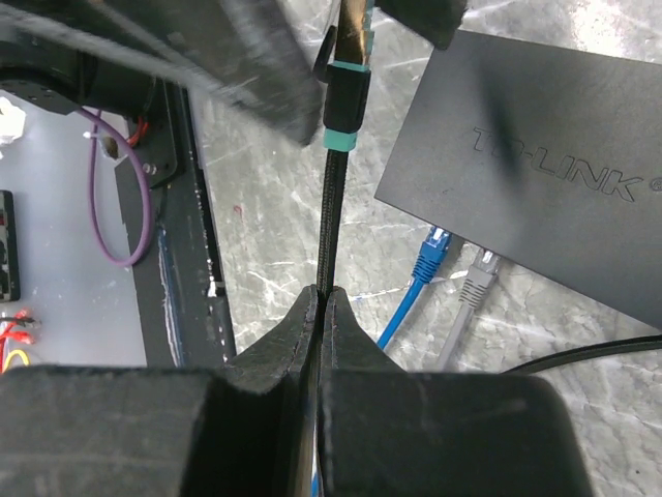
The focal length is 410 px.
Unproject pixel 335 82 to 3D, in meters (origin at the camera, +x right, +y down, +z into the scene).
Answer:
(-0.001, -0.041, 0.101)

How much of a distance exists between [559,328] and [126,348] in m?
0.415

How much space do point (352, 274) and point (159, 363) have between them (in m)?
0.240

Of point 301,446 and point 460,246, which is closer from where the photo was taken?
point 301,446

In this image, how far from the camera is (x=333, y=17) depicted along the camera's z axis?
0.288 metres

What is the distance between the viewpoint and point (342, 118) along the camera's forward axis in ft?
0.345

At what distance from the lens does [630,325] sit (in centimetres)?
19.2

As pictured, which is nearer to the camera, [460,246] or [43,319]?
[460,246]

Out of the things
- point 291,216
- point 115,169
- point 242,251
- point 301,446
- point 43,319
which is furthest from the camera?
point 43,319

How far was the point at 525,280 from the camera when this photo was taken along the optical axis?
21.7 cm

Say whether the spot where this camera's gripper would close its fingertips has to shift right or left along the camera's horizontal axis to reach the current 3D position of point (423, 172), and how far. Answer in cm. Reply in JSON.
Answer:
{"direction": "right", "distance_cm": 5.2}

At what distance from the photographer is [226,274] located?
350mm

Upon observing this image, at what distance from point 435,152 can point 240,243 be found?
188 millimetres

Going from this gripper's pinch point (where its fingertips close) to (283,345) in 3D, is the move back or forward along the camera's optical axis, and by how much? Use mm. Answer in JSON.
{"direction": "back", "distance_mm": 59}

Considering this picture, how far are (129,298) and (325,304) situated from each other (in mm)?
376

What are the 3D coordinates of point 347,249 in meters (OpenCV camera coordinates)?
(0.006, 0.002, 0.281)

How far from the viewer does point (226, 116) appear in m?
0.353

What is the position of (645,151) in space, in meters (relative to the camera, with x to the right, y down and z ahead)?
(0.128, -0.040, 0.168)

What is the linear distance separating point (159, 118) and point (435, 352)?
1.087ft

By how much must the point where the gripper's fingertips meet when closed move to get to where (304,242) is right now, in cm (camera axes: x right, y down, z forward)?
(-2.0, -2.1, 15.3)

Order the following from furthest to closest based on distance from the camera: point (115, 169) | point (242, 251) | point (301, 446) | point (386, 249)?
point (115, 169) > point (242, 251) > point (386, 249) > point (301, 446)

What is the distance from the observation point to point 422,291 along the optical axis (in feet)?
0.822

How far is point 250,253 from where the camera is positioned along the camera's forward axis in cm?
33.4

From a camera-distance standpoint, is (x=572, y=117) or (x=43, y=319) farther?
(x=43, y=319)

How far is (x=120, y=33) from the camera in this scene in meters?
0.080

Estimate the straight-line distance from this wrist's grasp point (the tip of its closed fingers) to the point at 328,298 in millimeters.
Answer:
21

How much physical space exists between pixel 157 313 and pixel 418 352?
272 millimetres
